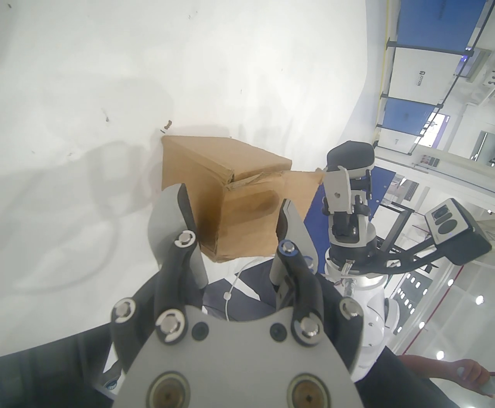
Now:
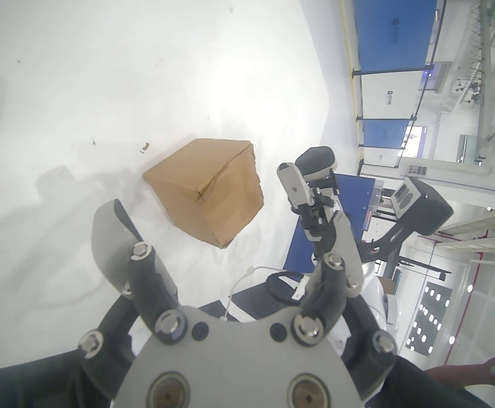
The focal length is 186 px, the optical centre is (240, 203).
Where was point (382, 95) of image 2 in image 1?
[413, 74]
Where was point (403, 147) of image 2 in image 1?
[421, 134]
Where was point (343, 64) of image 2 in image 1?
[380, 31]
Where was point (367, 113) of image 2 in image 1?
[393, 91]
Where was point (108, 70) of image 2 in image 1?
[132, 20]
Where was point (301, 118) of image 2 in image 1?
[335, 95]
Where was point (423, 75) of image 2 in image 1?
[460, 60]
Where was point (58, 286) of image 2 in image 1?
[70, 275]
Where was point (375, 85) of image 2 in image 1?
[408, 62]
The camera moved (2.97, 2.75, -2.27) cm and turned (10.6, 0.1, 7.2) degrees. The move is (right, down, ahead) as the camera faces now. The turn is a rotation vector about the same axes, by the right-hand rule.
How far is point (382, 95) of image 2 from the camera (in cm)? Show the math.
Match in image 1: (413, 74)
Lens distortion: too large to triangulate
Depth ≈ 336.4 cm
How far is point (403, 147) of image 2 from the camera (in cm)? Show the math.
Match in image 1: (421, 134)
Lens distortion: too large to triangulate
Depth ≈ 462.3 cm
